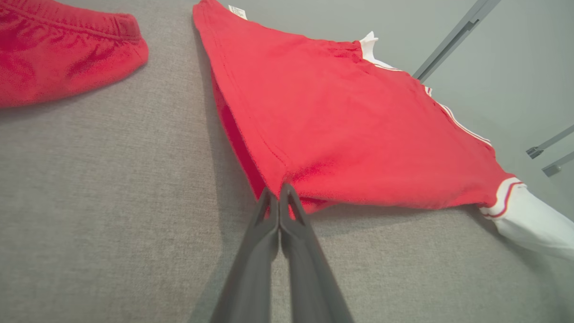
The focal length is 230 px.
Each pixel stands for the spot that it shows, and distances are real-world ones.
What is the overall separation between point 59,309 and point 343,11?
770 mm

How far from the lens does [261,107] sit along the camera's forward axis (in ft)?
0.629

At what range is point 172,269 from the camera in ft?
0.396

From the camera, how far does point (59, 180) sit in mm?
122

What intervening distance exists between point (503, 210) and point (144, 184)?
1.098 ft

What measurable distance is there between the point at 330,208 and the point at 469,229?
0.564ft

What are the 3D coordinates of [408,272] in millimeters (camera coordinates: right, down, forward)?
(97, 89, 181)

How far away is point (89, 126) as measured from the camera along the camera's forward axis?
146 millimetres

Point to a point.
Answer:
(283, 182)

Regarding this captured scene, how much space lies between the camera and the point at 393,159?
217mm

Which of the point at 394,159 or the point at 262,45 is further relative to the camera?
the point at 262,45

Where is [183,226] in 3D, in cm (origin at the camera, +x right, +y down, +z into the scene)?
(-6.1, 3.8, 13.4)

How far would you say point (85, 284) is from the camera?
0.339 ft

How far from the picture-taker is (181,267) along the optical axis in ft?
0.404

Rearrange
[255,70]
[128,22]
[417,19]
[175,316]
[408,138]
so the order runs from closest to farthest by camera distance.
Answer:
[175,316] → [128,22] → [255,70] → [408,138] → [417,19]

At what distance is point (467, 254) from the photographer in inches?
8.63

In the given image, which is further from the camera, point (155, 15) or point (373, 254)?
point (155, 15)

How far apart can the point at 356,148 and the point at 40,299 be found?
0.704 feet
